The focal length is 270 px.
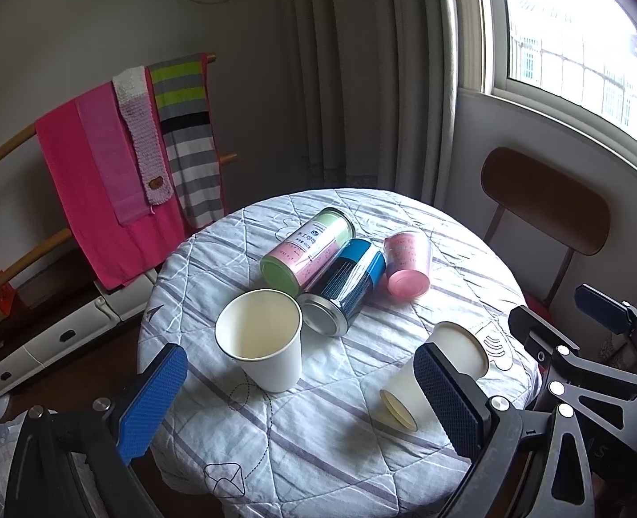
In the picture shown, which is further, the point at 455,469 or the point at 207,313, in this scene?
the point at 207,313

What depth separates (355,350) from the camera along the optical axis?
0.949 feet

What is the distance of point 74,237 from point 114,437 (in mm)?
1138

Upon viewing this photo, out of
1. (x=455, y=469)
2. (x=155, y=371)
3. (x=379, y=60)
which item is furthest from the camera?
(x=379, y=60)

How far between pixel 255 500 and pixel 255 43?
1660mm

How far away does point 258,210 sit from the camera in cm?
53.0

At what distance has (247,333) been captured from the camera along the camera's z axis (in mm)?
245

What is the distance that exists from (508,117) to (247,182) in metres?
1.311

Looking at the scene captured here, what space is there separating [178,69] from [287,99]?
0.720 meters

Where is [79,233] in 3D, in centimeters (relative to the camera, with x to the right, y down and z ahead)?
(-92.1, -10.9, 76.2)

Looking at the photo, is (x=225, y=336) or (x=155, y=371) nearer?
(x=155, y=371)

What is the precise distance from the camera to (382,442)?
206mm

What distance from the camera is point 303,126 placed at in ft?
4.713

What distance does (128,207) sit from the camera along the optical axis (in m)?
0.868

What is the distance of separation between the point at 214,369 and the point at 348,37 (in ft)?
3.793

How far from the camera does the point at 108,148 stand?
2.396 ft

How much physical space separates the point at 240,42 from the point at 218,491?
1.622 m

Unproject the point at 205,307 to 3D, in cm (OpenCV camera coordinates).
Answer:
(-15.0, 6.5, 34.0)

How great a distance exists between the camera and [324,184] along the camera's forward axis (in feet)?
4.486

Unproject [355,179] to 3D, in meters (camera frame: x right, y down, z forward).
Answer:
(0.171, -0.366, 1.218)

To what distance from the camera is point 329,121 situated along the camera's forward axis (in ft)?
3.704

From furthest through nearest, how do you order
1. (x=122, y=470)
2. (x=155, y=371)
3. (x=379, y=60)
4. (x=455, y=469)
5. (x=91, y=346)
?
(x=91, y=346) → (x=379, y=60) → (x=455, y=469) → (x=155, y=371) → (x=122, y=470)

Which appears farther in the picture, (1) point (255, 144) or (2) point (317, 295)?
(1) point (255, 144)
